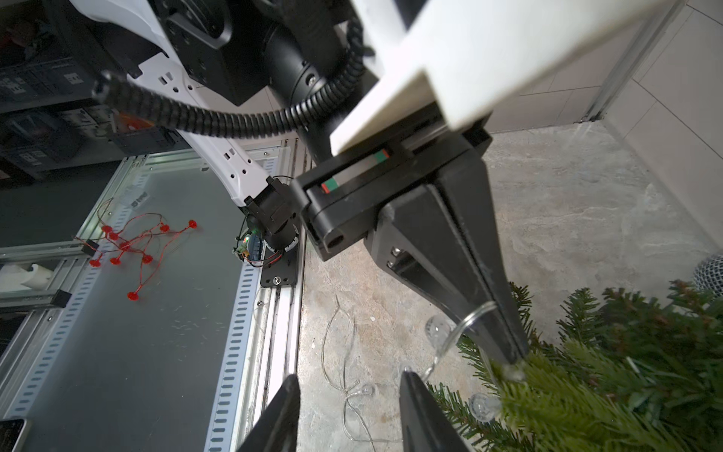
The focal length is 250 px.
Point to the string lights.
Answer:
[436,325]

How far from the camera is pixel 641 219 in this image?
49.0 centimetres

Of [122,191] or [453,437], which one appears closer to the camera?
[453,437]

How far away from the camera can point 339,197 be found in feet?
0.346

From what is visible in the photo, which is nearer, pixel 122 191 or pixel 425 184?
pixel 425 184

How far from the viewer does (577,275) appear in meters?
0.447

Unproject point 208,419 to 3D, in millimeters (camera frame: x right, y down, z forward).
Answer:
(-224, 264, 397)

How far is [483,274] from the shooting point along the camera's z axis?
0.351 ft

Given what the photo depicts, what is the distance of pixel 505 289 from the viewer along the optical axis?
106 millimetres

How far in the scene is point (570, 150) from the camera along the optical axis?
59.7cm

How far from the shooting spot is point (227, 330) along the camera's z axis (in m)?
0.471

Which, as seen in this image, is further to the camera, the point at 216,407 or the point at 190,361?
the point at 190,361

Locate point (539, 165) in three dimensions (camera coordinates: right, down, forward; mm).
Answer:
(439, -160, 586)

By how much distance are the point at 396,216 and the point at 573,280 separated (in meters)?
0.509

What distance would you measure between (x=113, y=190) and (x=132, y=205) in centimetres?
11.6

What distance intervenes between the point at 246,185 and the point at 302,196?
13.04 inches

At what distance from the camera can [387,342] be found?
0.424 m

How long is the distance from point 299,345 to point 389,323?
0.528 ft
